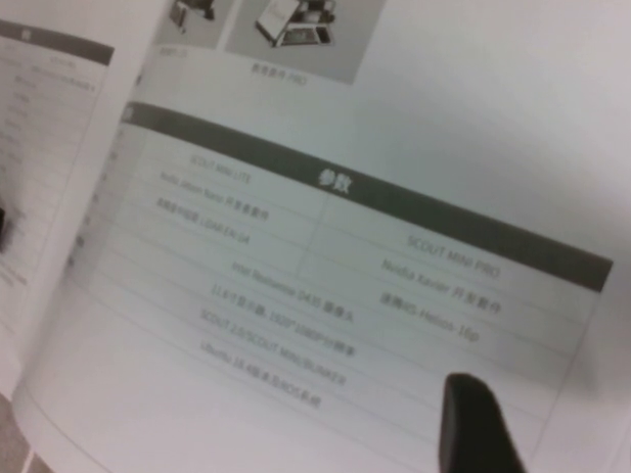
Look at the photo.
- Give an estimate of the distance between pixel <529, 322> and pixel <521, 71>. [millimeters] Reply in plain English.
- Between pixel <529, 322> and pixel <521, 71>, the distance is 62 millimeters.
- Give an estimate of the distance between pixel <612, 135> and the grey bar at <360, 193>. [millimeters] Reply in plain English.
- Between pixel <612, 135> and the grey bar at <360, 193>, the distance is 61 millimeters.
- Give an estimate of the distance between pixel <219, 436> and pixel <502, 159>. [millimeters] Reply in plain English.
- Between pixel <219, 436> and pixel <502, 159>, the distance is 102 millimeters.
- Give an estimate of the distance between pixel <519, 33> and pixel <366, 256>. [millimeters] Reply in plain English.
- Between pixel <519, 33> and pixel <366, 256>, the distance is 67 millimeters.
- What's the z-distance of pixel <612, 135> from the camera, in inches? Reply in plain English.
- Along the camera's viewing axis, pixel <612, 135> is 5.7 inches out.
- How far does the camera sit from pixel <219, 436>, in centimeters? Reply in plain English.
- The camera is separated from pixel <219, 436> by 16.5 centimeters.
